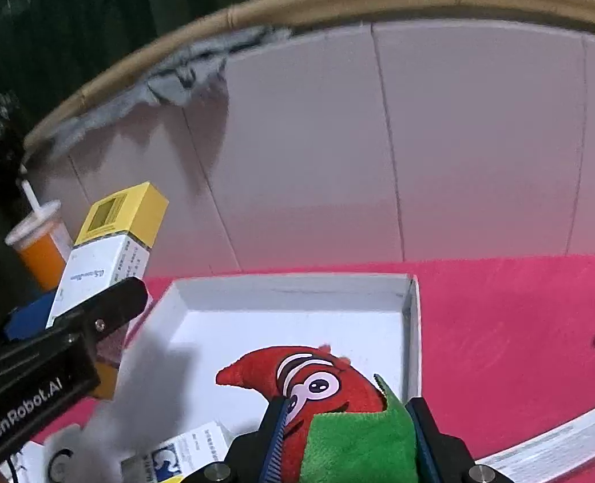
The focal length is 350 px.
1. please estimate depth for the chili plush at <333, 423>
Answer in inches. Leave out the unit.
3.5
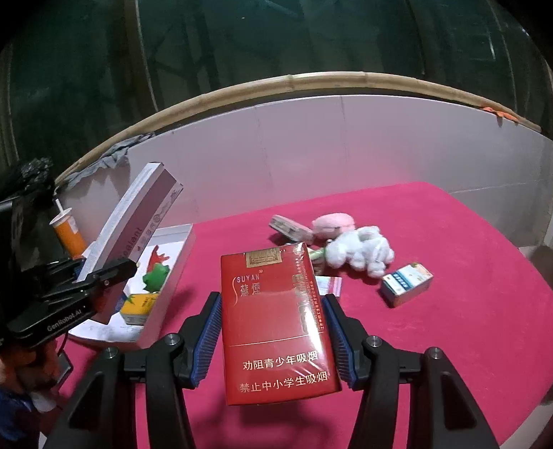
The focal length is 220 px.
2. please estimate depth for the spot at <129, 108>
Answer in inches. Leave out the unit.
22.2
